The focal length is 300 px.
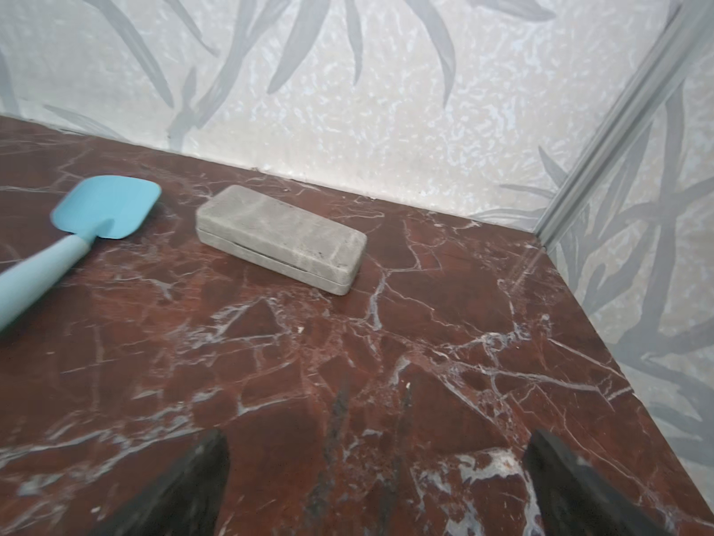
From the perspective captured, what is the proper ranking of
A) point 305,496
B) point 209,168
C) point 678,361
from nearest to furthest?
point 305,496 < point 678,361 < point 209,168

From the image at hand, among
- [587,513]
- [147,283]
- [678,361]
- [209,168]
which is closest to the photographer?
[587,513]

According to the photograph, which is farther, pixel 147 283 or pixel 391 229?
pixel 391 229

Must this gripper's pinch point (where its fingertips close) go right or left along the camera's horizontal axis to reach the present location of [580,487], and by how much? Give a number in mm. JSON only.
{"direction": "right", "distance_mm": 47}

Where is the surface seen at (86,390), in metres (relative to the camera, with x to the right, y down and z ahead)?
(-0.174, 0.074, 0.204)

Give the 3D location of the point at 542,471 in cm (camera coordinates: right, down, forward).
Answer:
(5.2, 5.3, 8.0)

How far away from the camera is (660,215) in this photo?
343 mm

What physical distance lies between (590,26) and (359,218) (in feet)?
1.16

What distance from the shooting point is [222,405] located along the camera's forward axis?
0.699 feet

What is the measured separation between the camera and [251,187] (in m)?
0.40

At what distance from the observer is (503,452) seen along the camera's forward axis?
0.23 meters

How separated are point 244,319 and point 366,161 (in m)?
0.30

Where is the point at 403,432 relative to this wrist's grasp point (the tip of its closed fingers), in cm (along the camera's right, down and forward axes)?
(3.1, 6.4, 12.8)

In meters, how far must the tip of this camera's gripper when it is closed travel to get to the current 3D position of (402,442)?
0.14

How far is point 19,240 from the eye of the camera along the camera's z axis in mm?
275

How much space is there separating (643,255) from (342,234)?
0.38 metres

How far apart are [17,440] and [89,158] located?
314mm

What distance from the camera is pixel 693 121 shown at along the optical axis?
1.069 ft

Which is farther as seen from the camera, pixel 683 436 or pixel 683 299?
pixel 683 299

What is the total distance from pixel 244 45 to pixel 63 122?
0.28 metres

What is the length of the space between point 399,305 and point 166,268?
22.1 cm

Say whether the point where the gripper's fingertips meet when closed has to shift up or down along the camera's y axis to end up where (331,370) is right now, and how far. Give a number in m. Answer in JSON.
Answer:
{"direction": "down", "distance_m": 0.027}

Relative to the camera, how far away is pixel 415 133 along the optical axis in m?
0.44

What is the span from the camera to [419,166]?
0.47 meters

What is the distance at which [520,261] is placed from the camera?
1.360 feet

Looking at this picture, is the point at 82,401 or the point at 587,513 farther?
the point at 82,401

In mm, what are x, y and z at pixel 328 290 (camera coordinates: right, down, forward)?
(-27, 21, 298)
